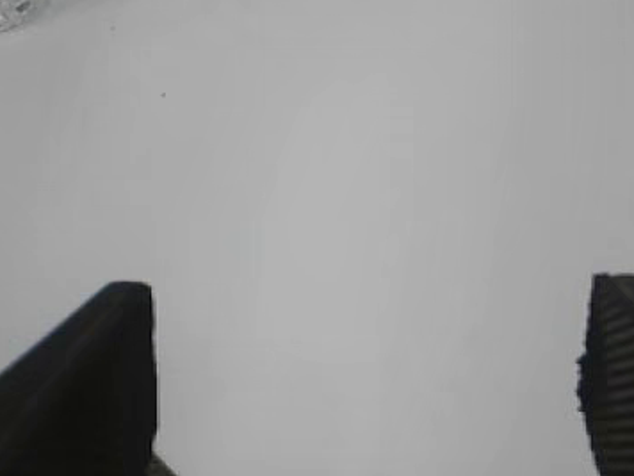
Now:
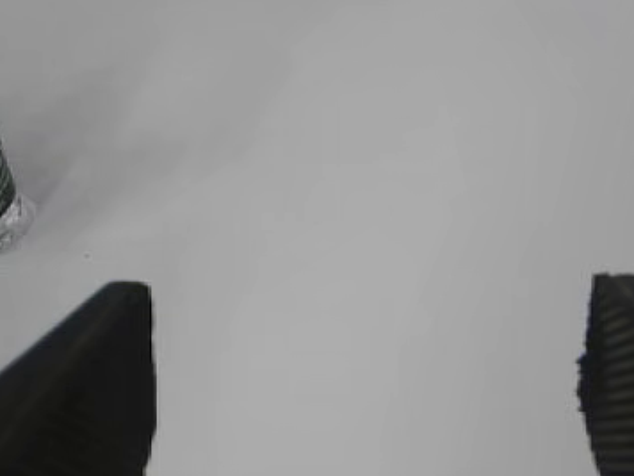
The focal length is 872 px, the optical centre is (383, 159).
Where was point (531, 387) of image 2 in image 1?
[566, 168]
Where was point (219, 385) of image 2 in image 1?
[251, 159]
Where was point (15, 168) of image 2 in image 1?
out of view
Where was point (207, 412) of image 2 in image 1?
[240, 184]
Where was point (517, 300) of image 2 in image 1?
[556, 82]
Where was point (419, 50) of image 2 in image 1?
out of view
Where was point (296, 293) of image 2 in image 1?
[327, 71]
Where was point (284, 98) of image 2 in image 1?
out of view
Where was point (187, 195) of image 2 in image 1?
out of view
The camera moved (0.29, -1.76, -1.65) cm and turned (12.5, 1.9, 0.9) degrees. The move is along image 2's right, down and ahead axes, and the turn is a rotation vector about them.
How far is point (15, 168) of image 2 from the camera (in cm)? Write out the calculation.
In image 1: out of view, so can't triangulate
Depth ≈ 54.2 cm
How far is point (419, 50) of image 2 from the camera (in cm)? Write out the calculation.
In image 1: out of view, so can't triangulate
Depth ≈ 66.1 cm
